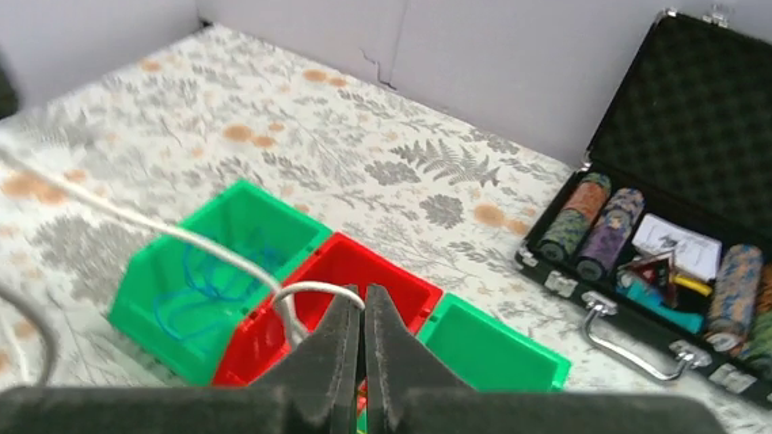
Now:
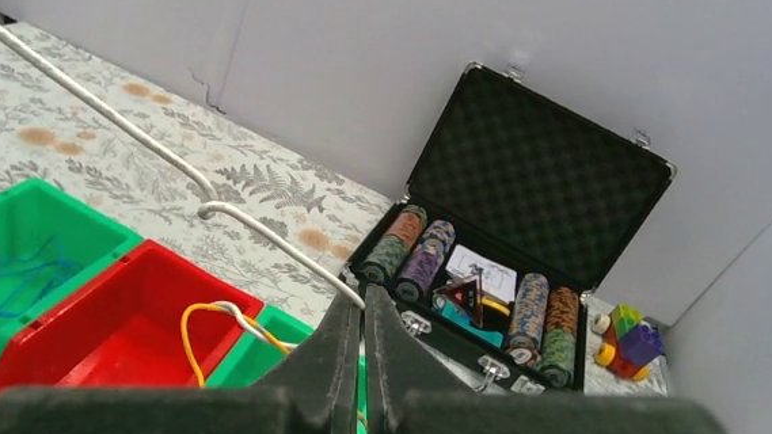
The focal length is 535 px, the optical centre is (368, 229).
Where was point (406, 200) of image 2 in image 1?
[586, 167]
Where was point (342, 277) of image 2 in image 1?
[519, 256]
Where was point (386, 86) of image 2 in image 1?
[561, 45]
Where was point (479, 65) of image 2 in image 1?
[673, 12]
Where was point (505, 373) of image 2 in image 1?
[703, 361]
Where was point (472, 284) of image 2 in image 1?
[664, 261]
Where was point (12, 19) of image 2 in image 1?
[209, 23]
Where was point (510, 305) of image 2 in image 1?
[711, 284]
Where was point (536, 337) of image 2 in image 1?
[743, 321]
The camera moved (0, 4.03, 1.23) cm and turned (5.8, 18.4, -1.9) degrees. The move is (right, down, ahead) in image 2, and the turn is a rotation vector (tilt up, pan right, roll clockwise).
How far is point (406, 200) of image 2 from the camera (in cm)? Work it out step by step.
Same point in image 1: (586, 167)
Lens distortion: small
Corrected for the turn = (586, 167) rotated by (-5.8, -18.4, 1.9) degrees = (403, 228)
Disparity in y = 228 - 200 = 28 px
Pixels from centre = 228 - 229 = -1 px
Depth = (focal length * move down - pixels from centre * move ahead) / disparity = (535 * 4.03 - (-1) * 1.23) / 28 = (2156.05 - (-1.23)) / 28 = 2157.28 / 28 = 77.0 cm
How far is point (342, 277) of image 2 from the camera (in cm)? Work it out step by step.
Same point in image 1: (519, 256)
Lens distortion: small
Corrected for the turn = (519, 256) rotated by (-5.8, -18.4, 1.9) degrees = (342, 311)
Disparity in y = 311 - 277 = 34 px
Pixels from centre = 311 - 229 = 82 px
Depth = (focal length * move down - pixels from centre * move ahead) / disparity = (535 * 4.03 - 82 * 1.23) / 34 = (2156.05 - 100.86) / 34 = 2055.19 / 34 = 60.4 cm
